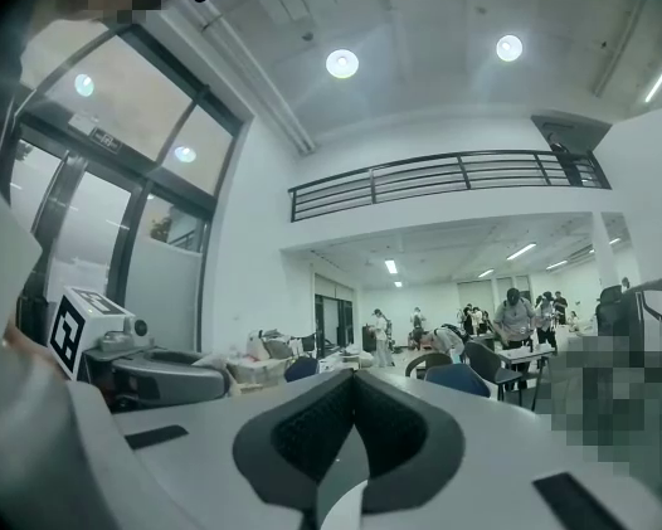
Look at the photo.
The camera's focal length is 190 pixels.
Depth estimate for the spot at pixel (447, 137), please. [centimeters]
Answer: Around 323.1 centimeters.
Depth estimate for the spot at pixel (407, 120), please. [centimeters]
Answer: Around 362.6 centimeters.
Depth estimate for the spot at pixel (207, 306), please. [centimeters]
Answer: Around 240.5 centimeters.
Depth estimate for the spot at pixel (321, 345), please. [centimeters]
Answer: Around 523.9 centimeters.
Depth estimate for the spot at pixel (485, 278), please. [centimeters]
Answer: Around 583.9 centimeters.
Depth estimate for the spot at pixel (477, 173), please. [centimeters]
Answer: Around 277.4 centimeters.
